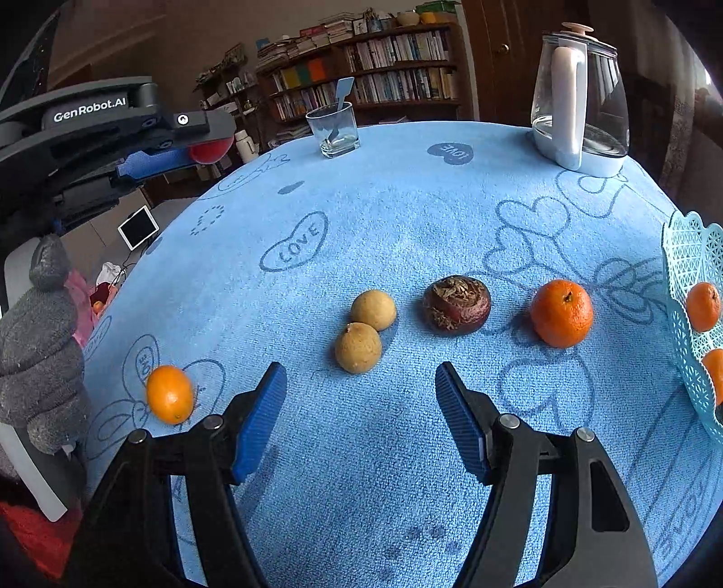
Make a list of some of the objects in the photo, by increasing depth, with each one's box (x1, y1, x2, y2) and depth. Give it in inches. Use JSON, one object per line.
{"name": "orange citrus fruit", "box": [530, 280, 593, 348], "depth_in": 4.6}
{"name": "orange citrus fruit", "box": [146, 365, 194, 425], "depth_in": 5.6}
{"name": "brown round longan", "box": [334, 322, 382, 374], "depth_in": 5.6}
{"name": "dark red onion", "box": [422, 275, 491, 336], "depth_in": 5.7}
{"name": "brown round longan", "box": [350, 289, 397, 331], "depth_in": 6.2}
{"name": "clear glass cup", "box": [306, 102, 360, 158], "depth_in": 13.5}
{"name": "white tablet", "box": [118, 205, 159, 251], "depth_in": 44.4}
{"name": "wooden bookshelf", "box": [257, 23, 472, 126], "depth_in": 55.9}
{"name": "white thermos", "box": [235, 129, 259, 164], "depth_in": 64.0}
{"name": "wooden bookshelf", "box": [192, 59, 268, 153], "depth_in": 73.4}

